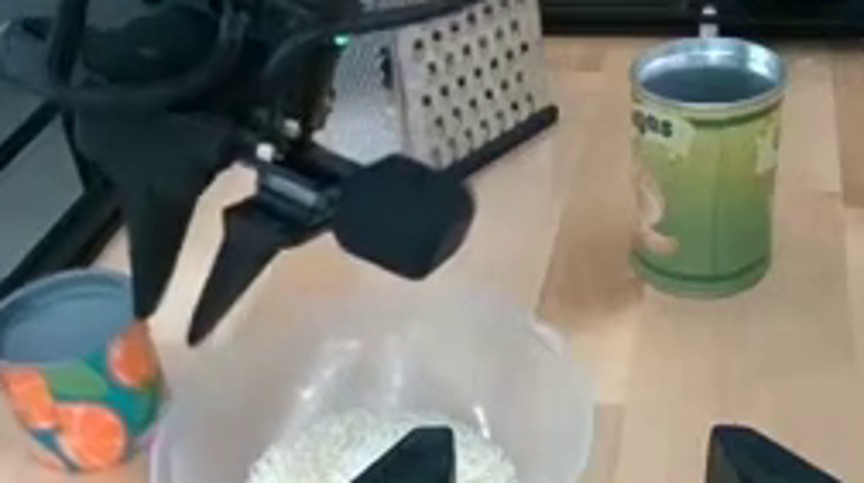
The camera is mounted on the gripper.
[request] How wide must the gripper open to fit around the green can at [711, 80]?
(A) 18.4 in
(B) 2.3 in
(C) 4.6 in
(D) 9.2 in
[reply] B
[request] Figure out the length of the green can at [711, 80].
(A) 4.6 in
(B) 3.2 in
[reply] A
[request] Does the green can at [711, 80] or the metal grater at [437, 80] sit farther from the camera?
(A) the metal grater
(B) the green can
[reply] A
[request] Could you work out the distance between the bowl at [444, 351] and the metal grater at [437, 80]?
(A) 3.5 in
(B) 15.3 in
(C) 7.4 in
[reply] C
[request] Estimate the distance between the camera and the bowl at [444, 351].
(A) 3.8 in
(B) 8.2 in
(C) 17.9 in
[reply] C
